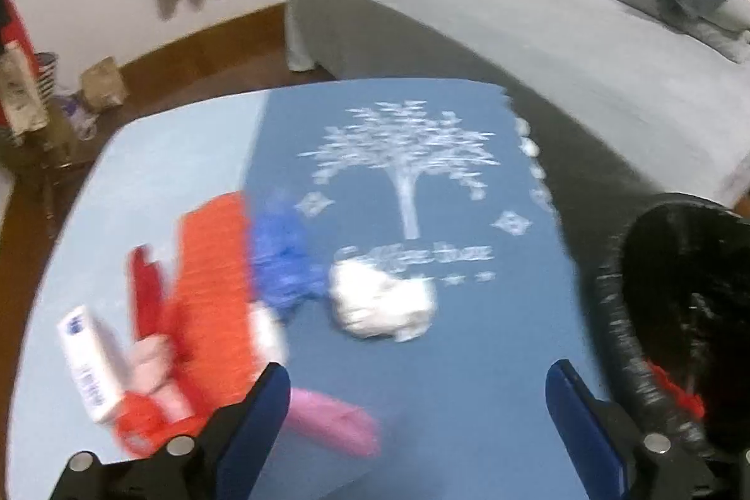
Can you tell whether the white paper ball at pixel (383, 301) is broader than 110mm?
Nope.
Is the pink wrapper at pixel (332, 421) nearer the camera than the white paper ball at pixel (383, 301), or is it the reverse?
The pink wrapper is closer.
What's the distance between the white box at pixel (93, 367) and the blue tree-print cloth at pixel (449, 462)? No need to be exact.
Just about 266mm.
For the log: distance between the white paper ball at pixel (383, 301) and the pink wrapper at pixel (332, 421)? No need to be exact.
~89mm
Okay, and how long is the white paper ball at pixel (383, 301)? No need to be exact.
It comes to about 76mm.
